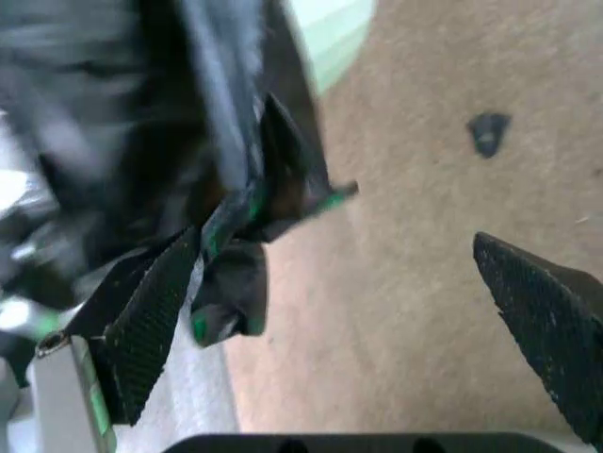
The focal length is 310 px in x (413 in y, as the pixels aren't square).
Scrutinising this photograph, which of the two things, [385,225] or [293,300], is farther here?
[293,300]

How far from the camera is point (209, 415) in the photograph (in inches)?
31.20

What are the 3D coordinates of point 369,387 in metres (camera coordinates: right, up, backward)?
(0.115, -0.191, -0.484)

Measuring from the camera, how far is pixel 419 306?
1.427 ft

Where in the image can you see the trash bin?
(332,37)

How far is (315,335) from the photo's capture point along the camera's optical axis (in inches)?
22.10

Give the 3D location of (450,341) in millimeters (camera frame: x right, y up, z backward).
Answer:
(205, -114, -406)

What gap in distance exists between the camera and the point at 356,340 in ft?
1.648

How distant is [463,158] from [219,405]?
68.5cm

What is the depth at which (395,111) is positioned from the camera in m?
0.466

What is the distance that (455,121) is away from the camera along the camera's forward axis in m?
0.408

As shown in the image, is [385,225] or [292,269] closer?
[385,225]

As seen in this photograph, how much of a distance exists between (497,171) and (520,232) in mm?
62

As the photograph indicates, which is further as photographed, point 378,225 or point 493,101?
point 378,225

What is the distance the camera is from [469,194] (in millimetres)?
395

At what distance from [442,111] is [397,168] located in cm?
8.4

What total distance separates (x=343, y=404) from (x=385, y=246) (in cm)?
21.5

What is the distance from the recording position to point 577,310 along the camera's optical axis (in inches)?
2.84
